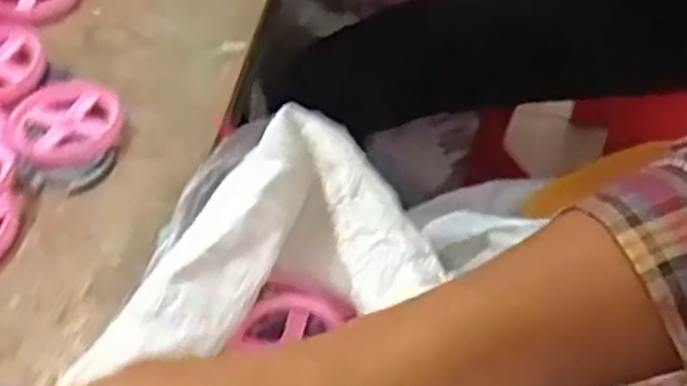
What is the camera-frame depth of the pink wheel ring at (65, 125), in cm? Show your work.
Opposite edges: (6, 124), (125, 124)
Actual span across the view ≈ 7.2 cm
Span in the image = 125 - 6 = 119 px
Focal length ≈ 810 px
Depth = focal length · actual span / span in the image = 810 · 7.2 / 119 = 49.0 cm
